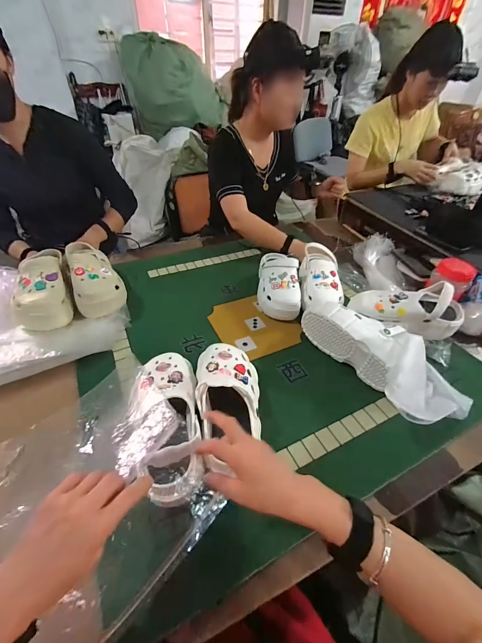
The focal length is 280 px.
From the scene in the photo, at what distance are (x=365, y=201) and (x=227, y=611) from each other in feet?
4.543

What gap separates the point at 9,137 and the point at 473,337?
4.602 feet

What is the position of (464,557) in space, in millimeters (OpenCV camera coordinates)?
(387, 408, 487)

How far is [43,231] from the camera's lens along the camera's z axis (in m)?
0.954

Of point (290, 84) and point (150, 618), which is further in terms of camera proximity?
point (290, 84)

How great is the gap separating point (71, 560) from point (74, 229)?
1036 mm

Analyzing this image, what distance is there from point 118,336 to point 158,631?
0.524 meters

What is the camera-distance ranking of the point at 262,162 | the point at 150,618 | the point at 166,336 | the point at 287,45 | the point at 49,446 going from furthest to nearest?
the point at 262,162
the point at 287,45
the point at 166,336
the point at 49,446
the point at 150,618

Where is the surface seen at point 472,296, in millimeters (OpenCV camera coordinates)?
(669, -72, 811)

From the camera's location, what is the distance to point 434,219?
105.8cm

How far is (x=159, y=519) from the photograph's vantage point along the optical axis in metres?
0.392

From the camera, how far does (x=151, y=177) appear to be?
2.349 meters

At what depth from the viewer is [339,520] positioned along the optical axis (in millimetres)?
280

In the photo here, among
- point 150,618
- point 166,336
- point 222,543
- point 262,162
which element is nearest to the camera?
point 150,618

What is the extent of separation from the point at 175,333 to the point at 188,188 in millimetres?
890

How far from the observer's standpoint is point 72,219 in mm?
984

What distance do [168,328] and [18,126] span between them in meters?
0.711

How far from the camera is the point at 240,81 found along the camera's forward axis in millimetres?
990

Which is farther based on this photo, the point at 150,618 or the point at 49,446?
the point at 49,446

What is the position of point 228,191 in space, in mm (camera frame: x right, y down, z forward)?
(-46, -481, 1044)

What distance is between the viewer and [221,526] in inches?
15.77

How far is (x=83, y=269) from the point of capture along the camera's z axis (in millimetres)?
683

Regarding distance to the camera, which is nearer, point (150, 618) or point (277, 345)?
point (150, 618)
